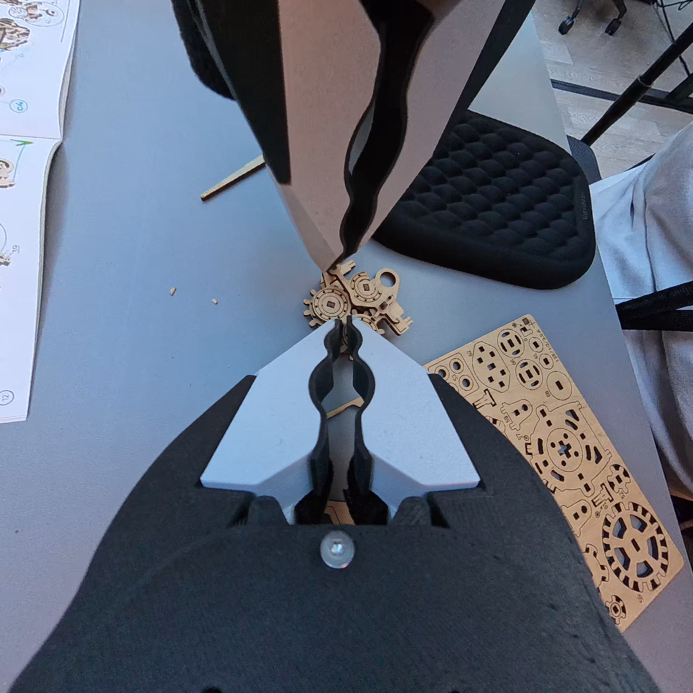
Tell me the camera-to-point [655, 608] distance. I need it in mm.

158mm.

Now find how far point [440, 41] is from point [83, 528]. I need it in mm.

208mm.

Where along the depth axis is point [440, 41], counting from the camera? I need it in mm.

75mm.

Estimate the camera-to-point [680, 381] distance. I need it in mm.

199mm.

